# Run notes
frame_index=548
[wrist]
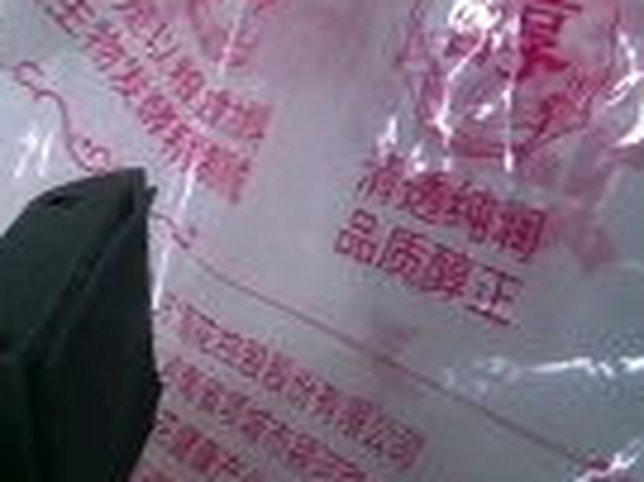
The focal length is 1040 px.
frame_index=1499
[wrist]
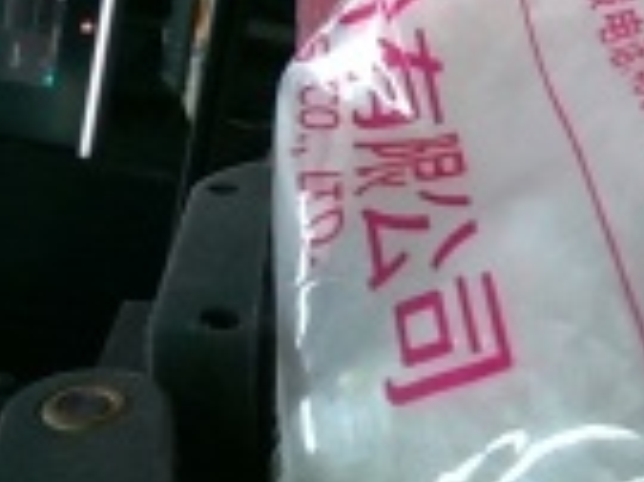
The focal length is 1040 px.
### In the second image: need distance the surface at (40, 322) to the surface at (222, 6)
~892mm

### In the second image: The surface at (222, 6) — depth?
~1203mm

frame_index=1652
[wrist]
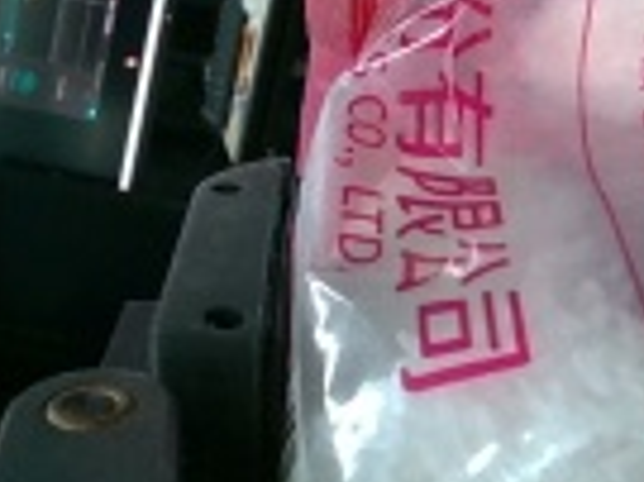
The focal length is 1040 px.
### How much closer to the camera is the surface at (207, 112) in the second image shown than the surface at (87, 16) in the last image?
429mm

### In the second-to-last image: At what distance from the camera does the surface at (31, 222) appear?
~1738mm

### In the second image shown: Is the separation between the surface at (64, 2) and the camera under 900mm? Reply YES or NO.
NO

